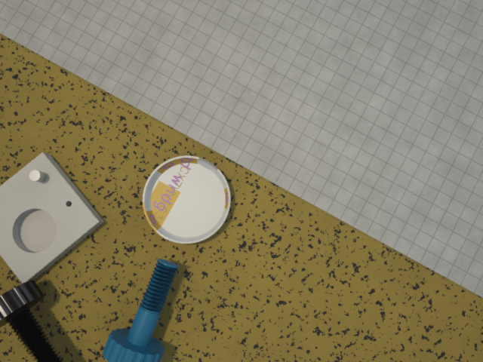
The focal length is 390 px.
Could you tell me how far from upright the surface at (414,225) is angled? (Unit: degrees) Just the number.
90
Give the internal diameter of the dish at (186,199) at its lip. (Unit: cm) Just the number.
6
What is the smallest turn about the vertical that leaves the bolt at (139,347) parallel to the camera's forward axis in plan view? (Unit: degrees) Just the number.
20
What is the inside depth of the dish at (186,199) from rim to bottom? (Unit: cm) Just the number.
1
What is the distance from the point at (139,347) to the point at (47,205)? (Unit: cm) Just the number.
12
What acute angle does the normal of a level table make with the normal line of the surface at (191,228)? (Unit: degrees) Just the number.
0
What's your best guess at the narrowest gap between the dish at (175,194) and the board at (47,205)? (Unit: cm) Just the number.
3
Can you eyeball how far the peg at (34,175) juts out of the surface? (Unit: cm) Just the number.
1
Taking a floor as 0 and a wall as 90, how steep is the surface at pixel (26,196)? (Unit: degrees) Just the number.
0
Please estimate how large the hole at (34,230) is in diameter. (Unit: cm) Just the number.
3
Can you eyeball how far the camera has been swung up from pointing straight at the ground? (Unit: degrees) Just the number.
6
